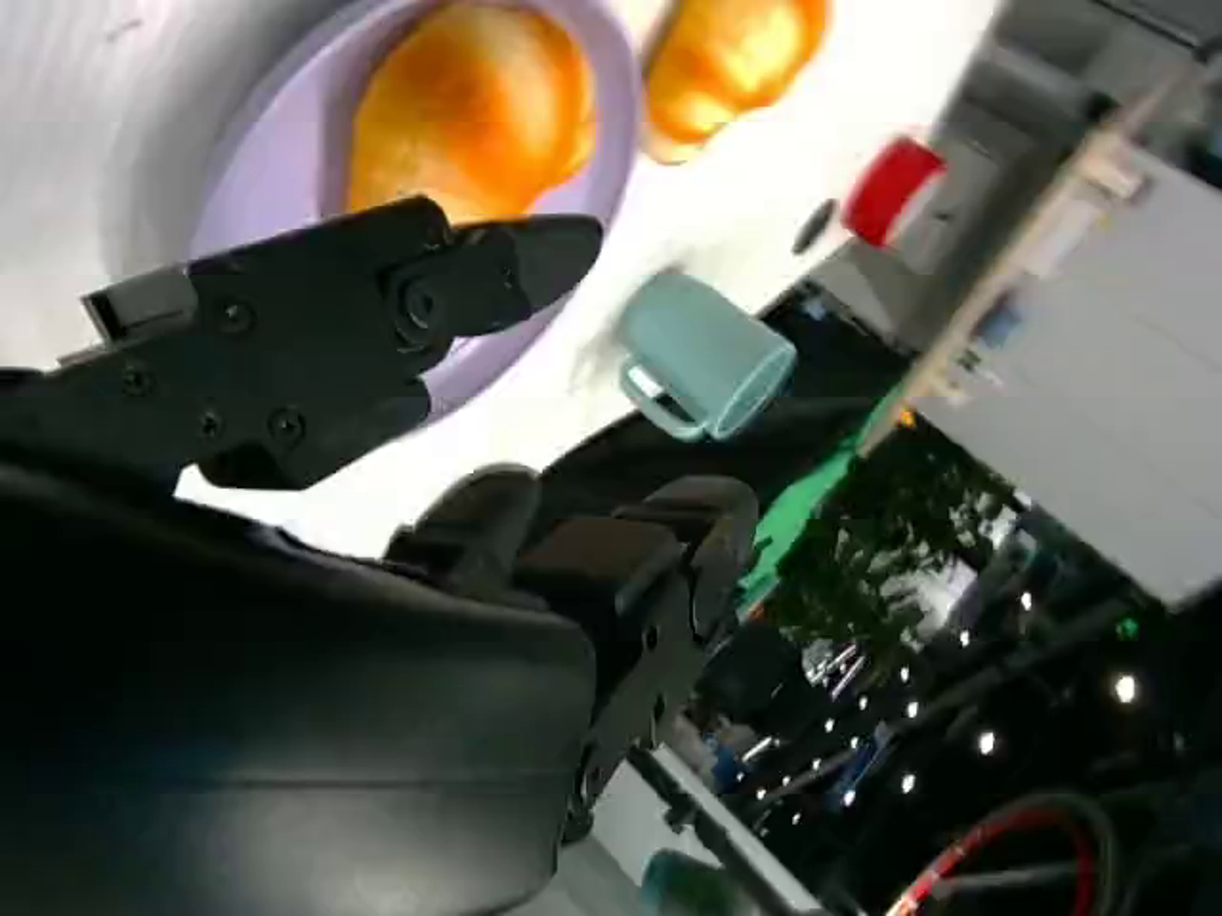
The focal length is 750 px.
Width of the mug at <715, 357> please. Approx. 116 millimetres
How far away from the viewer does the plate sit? Approx. 222 millimetres
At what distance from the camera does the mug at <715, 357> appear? Approx. 464 millimetres
